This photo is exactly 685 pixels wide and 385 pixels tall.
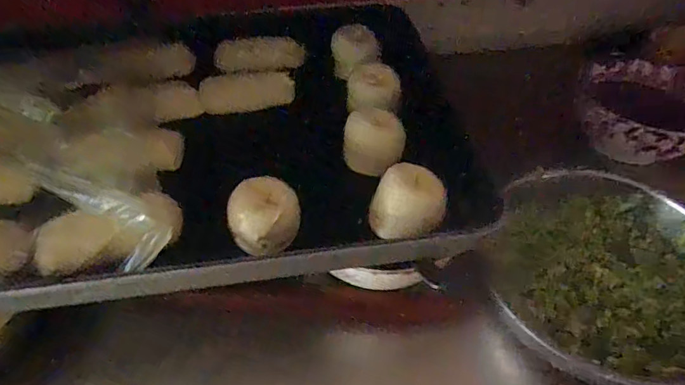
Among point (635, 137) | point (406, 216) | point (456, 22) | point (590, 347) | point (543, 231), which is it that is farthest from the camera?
point (456, 22)

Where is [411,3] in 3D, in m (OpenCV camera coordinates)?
(0.103, -0.282, 0.715)

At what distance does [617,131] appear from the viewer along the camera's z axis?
585mm

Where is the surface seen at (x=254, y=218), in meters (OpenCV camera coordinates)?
(-0.067, 0.020, 0.365)

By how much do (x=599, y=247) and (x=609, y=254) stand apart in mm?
12

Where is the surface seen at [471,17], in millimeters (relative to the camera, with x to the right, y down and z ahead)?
(200, -271, 742)

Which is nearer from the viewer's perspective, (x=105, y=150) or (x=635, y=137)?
(x=105, y=150)

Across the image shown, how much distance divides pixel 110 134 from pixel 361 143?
0.820 ft

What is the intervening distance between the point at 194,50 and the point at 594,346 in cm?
52.9

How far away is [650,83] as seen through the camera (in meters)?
0.69

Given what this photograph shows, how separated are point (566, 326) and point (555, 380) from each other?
0.05 m

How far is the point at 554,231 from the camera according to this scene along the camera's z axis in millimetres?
516

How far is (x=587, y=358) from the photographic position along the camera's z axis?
1.456 ft

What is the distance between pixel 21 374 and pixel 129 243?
0.19 metres

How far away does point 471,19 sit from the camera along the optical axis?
0.74 meters

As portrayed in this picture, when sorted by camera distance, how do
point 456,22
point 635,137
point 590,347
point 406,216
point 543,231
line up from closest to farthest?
1. point 406,216
2. point 590,347
3. point 543,231
4. point 635,137
5. point 456,22

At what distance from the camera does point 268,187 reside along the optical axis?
372mm

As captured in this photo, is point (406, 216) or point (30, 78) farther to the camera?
point (30, 78)

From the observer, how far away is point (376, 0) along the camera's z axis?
695mm

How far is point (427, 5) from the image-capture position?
0.72 metres

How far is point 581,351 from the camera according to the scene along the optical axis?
1.469 ft

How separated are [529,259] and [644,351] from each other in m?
0.13
